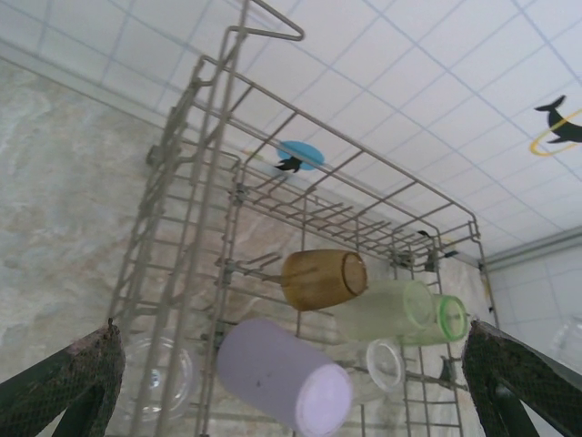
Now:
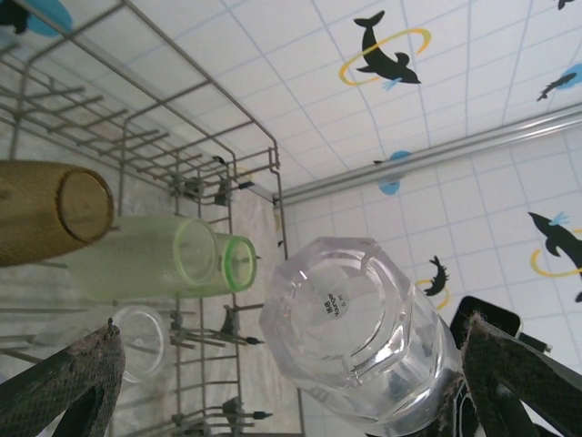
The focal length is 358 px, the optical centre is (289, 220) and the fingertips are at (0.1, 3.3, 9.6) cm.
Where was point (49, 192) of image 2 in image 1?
[337, 266]
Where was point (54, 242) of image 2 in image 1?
[339, 294]
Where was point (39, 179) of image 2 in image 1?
[332, 259]
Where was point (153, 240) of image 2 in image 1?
[389, 296]
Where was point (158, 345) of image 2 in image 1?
[397, 370]
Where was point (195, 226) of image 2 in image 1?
[417, 286]
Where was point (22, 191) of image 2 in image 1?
[324, 266]
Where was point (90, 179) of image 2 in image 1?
[354, 258]
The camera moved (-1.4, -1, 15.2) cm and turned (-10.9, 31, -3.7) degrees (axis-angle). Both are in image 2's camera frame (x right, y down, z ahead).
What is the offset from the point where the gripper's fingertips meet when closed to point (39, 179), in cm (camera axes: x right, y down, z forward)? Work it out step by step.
Match in image 1: (332, 259)
Lens distortion: small
With the camera's turn undone = (332, 259) rotated by (10.9, -31, 3.7) degrees = (128, 185)
Disparity in x = 128 - 39 = 89 px
Pixels from centre = 128 - 289 = -161 px
Depth = (focal length * move right - pixels from centre * move ahead) / disparity = (358 * (-1.4) - (-161) * 15.2) / 89 = (-501.2 - (-2447.2)) / 89 = 1946 / 89 = 21.9 cm
Right of the camera: about -15.6 cm
Down from the camera: about -2.5 cm
Offset = (right, down, depth) - fingertips = (-15.6, -2.5, 21.9) - (0.1, 3.3, 9.6) = (-15.7, -5.8, 12.3) cm
Between the fingers? no
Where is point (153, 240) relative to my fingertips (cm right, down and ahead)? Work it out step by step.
Match in image 1: (389, 296)
Lens distortion: small, but the parallax is too slight for a reliable depth
Depth: about 28.4 cm
Right of the camera = (x - centre x) * depth / focal length = (153 - 289) * 28.4 / 358 = -10.8 cm
Down from the camera = (y - centre y) * depth / focal length = (240 - 220) * 28.4 / 358 = 1.6 cm
Offset = (right, down, depth) - fingertips = (-10.8, 1.6, 28.4) - (0.1, 3.3, 9.6) = (-10.9, -1.7, 18.8) cm
Between the fingers? no
